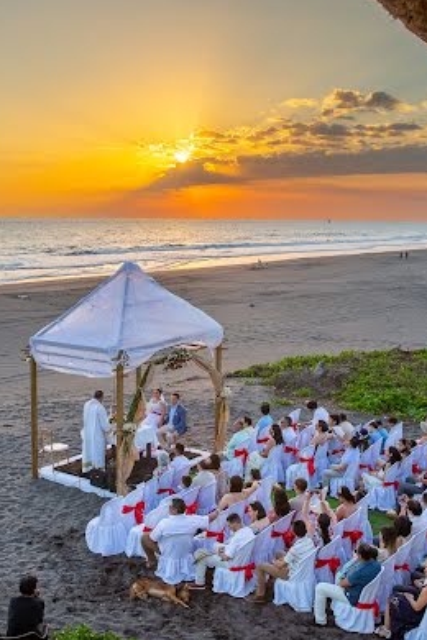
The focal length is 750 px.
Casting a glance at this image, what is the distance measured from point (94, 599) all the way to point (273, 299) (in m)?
30.5

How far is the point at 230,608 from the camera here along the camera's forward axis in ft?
27.4

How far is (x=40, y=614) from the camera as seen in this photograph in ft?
21.4

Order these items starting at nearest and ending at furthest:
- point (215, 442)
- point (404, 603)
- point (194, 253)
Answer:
point (404, 603) < point (215, 442) < point (194, 253)

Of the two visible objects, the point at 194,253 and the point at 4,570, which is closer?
the point at 4,570

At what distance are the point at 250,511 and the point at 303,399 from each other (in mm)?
8851

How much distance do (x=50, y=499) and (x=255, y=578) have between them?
413cm

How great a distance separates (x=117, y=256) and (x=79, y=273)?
53.9 ft

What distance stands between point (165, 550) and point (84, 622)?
51.9 inches

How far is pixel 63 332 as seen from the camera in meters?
11.4

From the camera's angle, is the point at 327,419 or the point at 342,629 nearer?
the point at 342,629

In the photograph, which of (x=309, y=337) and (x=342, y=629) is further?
(x=309, y=337)

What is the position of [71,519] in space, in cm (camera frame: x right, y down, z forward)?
(-204, 286, 1077)

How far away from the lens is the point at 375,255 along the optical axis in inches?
2851

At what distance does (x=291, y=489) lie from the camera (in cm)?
1166

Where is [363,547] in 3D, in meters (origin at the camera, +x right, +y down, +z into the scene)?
(1.54, 2.33, 7.81)

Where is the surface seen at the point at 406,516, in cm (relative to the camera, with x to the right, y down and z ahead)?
(226, 230, 897)

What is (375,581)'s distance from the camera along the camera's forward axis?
25.4 feet

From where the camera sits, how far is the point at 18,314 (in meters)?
31.9

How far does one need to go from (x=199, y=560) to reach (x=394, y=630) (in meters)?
2.34

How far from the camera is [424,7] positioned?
2447 mm

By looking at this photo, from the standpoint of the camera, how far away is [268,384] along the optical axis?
19.1m

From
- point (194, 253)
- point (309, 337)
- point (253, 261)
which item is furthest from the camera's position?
point (194, 253)
